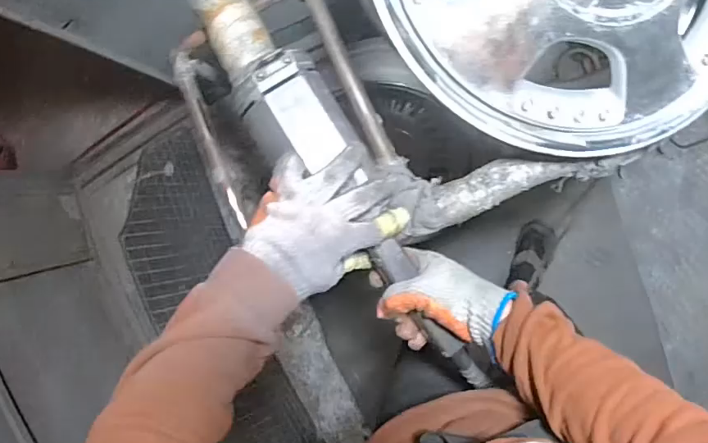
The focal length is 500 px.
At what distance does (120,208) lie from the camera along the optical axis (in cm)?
132.1

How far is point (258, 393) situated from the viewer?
4.248 ft

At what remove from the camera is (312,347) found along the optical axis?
1.251 metres

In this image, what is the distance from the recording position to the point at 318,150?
472mm

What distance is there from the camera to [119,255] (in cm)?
132.4

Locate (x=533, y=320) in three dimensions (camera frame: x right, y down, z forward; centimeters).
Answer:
(15.2, 8.5, 40.5)

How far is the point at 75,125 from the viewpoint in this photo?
4.271ft

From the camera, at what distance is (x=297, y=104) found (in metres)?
0.469

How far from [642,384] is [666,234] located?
97.2cm

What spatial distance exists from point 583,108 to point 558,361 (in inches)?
9.90

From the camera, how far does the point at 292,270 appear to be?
1.408 feet

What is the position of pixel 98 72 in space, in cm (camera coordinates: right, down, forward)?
(-77.6, -42.9, 130.2)

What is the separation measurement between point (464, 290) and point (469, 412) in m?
0.136

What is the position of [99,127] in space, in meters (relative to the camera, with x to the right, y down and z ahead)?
(-0.743, -0.268, 1.295)

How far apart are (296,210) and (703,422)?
1.178ft

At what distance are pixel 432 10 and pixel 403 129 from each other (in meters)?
0.484

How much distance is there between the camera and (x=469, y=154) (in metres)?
0.896
